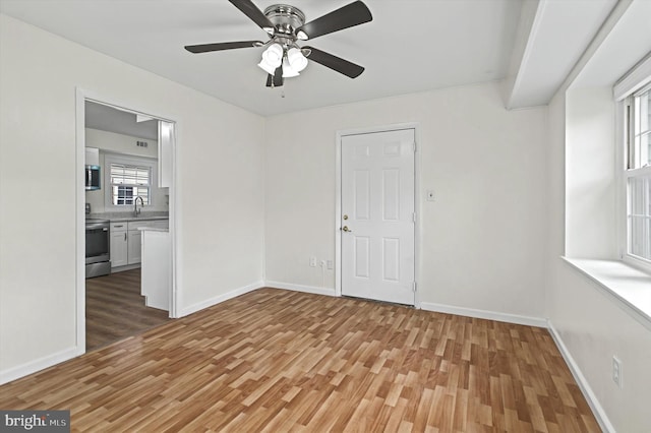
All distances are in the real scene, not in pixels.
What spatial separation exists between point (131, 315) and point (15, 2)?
2.91 meters

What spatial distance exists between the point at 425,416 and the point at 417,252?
209 centimetres

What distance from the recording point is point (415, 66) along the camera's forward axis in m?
3.01

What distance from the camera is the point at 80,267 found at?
2.64 meters

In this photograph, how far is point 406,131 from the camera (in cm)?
379

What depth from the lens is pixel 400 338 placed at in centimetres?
292

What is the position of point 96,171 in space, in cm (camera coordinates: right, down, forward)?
(-410, -81, 568)

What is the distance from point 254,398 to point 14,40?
9.78 feet

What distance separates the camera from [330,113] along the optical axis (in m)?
4.23

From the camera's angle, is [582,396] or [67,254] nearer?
[582,396]

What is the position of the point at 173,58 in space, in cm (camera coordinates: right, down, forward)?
(-137, -143, 287)

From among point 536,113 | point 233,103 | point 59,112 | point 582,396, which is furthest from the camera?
point 233,103

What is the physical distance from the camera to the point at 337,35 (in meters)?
2.48

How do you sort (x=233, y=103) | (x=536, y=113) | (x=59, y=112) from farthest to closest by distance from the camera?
(x=233, y=103), (x=536, y=113), (x=59, y=112)

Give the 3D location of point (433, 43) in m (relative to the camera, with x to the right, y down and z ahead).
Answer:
(0.87, -1.40, 2.56)

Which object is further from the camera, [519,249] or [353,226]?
[353,226]

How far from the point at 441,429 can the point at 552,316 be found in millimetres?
1972

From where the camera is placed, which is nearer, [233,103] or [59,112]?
[59,112]

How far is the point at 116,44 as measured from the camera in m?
2.61

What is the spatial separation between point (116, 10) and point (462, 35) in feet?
8.16

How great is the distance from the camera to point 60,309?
251cm

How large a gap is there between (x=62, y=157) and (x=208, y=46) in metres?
1.54

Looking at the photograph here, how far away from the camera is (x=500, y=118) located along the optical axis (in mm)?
3322
